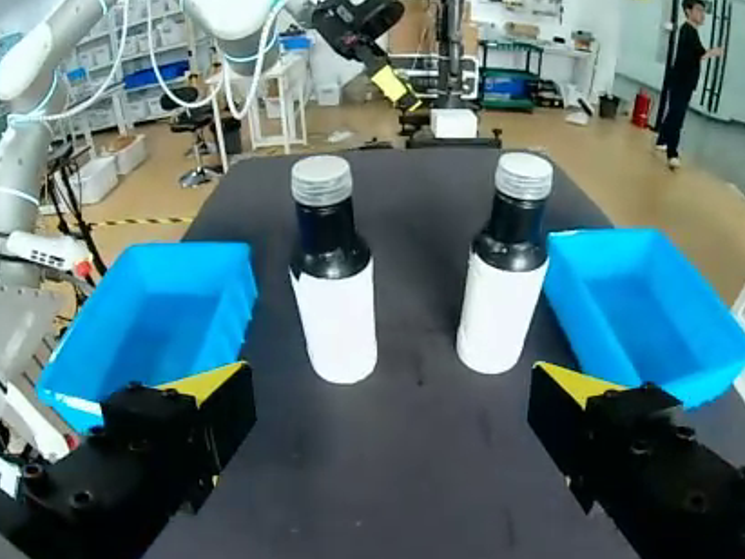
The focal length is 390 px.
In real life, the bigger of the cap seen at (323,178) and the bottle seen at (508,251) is the bottle.
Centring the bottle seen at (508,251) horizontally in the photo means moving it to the left.
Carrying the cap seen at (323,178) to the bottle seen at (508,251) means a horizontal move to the right in the frame.
